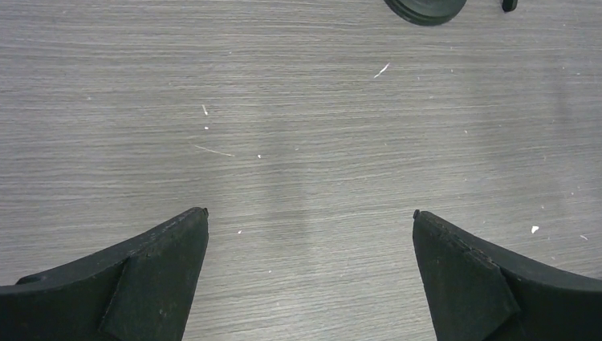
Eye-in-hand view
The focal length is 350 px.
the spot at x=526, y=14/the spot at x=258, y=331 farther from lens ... spot at x=526, y=14
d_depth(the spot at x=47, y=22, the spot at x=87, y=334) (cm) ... 24.8
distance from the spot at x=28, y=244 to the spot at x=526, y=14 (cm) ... 57.0
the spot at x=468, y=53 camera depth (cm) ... 38.6
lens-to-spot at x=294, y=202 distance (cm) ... 33.1
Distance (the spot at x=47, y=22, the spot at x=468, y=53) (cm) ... 42.4
